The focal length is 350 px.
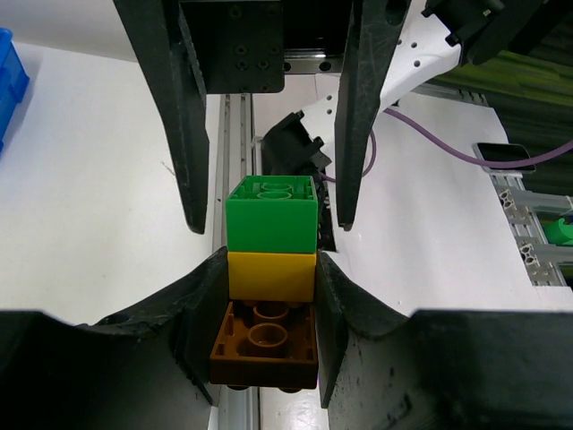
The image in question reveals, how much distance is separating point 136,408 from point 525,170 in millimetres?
923

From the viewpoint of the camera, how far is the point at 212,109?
0.627m

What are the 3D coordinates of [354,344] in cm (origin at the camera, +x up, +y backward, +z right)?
(-2.1, -5.8, 1.1)

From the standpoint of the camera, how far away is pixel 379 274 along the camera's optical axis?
1.838 feet

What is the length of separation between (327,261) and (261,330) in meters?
0.033

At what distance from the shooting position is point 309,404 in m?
0.441

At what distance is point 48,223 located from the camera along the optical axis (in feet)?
1.504

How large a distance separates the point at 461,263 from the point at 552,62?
3.454 meters

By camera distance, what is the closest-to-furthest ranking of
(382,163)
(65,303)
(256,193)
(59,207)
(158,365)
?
(158,365) < (256,193) < (65,303) < (59,207) < (382,163)

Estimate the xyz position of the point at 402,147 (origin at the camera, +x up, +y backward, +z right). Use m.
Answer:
(0.143, -0.710, 0.234)

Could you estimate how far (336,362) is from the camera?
81mm

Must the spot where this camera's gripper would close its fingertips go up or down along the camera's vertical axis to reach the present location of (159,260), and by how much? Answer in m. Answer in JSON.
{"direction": "down", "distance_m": 0.040}

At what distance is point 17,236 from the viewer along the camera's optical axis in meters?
0.441

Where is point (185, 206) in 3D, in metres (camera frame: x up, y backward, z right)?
(0.005, -0.139, -0.040)

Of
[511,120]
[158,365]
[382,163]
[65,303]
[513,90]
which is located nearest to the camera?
[158,365]

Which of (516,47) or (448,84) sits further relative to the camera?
(516,47)

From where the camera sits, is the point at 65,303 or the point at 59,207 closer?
the point at 65,303

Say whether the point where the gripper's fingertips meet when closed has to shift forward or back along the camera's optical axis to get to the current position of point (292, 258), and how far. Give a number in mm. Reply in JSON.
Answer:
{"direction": "back", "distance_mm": 22}

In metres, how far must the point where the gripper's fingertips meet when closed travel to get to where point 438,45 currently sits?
0.363

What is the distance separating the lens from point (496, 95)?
252.1cm

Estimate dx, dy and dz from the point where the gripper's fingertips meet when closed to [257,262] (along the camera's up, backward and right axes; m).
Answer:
(0.000, 0.022, -0.004)

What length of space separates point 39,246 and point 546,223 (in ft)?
3.018

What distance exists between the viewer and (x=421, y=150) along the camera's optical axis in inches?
28.42

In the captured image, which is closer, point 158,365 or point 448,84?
point 158,365

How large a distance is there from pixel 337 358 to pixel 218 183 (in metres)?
0.507

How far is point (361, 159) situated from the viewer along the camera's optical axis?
13.5 cm
